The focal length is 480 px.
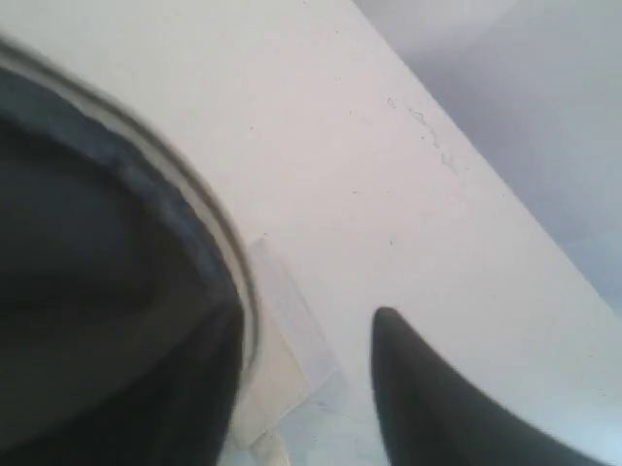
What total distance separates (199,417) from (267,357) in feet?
0.803

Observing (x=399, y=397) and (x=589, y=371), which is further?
(x=589, y=371)

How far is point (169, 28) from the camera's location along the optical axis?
0.336m

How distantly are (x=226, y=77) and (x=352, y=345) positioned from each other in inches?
8.36

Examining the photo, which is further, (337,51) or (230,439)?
(337,51)

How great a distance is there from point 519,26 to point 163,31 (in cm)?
28.2

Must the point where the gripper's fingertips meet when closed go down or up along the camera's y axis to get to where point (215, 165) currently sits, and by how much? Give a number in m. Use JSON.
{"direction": "up", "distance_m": 0.064}

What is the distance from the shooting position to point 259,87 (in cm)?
35.6

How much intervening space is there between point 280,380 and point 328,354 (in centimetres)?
3.8

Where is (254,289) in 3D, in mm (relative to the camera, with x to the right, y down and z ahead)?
(-37, 51, 317)

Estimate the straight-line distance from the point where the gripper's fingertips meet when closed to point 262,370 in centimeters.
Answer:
20.8

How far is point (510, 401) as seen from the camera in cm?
37.9

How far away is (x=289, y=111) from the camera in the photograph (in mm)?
361

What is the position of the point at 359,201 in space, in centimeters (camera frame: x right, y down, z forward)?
(3.7, -0.8, 36.7)

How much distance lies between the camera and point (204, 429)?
8.3cm

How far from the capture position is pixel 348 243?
356 mm

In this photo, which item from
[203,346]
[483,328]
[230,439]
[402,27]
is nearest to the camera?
[203,346]

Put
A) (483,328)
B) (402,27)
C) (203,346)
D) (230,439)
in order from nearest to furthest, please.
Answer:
(203,346) → (230,439) → (483,328) → (402,27)

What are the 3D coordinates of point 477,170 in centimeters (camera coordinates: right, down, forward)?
(14.5, -3.7, 41.8)

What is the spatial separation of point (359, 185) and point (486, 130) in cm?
18.8

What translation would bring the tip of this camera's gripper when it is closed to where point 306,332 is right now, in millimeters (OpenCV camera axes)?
(-2, 51, 209)

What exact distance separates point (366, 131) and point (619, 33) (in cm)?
19.3

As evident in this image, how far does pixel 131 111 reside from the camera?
31.5cm

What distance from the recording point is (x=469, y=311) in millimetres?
383

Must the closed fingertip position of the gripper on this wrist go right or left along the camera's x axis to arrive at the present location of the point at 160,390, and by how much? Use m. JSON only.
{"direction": "left", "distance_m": 0.023}

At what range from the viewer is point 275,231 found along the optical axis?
1.104 ft

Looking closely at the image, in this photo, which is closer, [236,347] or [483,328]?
[236,347]
